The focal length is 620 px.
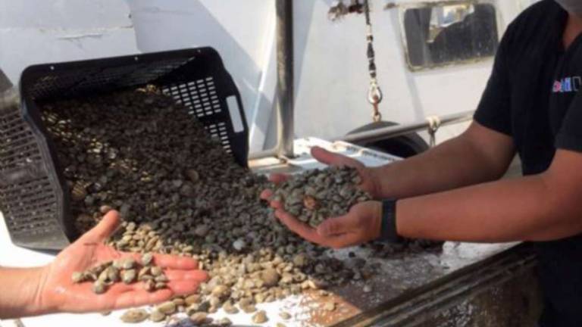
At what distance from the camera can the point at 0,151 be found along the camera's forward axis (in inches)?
71.0

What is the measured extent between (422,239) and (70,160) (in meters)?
1.10

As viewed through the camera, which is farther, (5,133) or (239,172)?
(239,172)

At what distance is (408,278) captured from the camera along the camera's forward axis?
5.03 ft

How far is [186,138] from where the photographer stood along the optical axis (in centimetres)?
225

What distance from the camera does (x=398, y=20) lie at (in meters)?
3.57

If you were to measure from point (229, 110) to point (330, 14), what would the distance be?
102 cm

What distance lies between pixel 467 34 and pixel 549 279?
281 centimetres

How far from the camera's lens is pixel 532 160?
1465mm

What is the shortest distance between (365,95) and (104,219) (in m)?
2.34

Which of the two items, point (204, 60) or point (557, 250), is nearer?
point (557, 250)

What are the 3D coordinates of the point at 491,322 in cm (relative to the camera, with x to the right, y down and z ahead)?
(51, 41, 157)

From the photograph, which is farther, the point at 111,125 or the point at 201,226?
the point at 111,125

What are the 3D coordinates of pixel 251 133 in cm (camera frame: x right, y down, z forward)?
(-19, -15, 308)

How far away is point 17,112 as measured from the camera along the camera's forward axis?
1.69 meters

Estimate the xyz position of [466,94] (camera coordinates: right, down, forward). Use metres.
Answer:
(1.15, -0.45, 4.04)

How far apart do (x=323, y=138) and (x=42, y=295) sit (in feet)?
7.39

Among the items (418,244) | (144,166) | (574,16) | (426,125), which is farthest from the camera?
(426,125)

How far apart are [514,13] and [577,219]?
3303 millimetres

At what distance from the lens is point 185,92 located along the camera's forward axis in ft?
7.82

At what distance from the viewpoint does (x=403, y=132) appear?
3.17 m

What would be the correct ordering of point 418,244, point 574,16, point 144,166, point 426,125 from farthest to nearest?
point 426,125 → point 144,166 → point 418,244 → point 574,16

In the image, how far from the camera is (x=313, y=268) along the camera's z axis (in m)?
1.59
